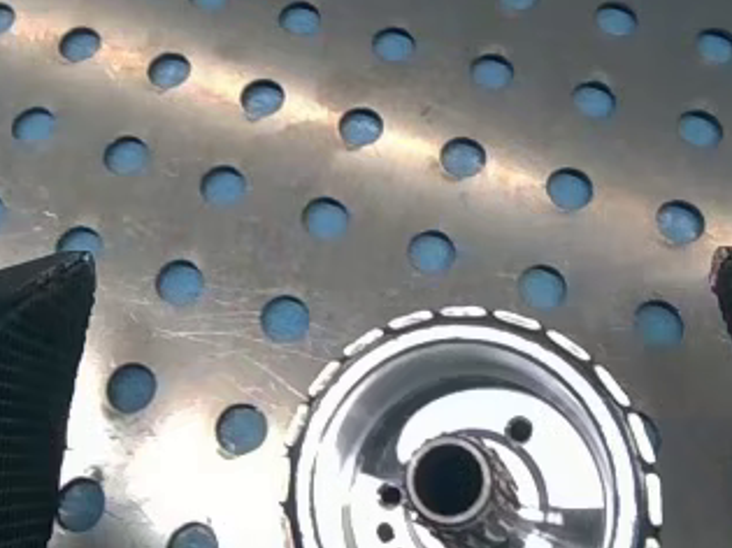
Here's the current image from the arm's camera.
dist the spot at (310, 351) to the spot at (505, 198) (centimeters) = 4
dist the spot at (342, 316) to the spot at (521, 175) (centimeters) = 4
dist the spot at (407, 191) to the spot at (8, 377) (centimeters) = 8
camera range to the spot at (621, 221) (centimeters) = 14
the spot at (8, 377) z distance from camera (centimeters) = 8
the spot at (310, 351) camera depth (centimeters) = 13
